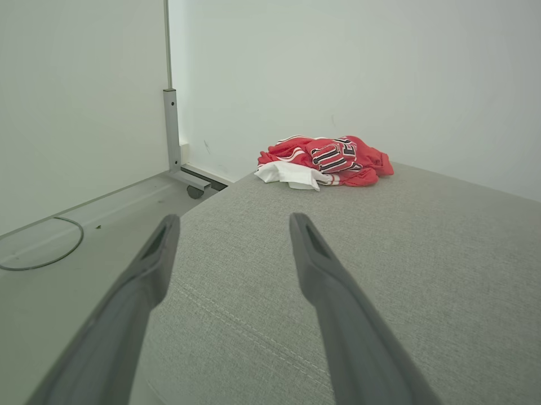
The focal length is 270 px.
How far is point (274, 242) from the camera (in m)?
0.32
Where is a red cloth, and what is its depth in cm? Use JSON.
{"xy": [342, 158], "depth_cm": 39.1}
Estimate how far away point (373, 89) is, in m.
0.68
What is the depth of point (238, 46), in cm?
83.3
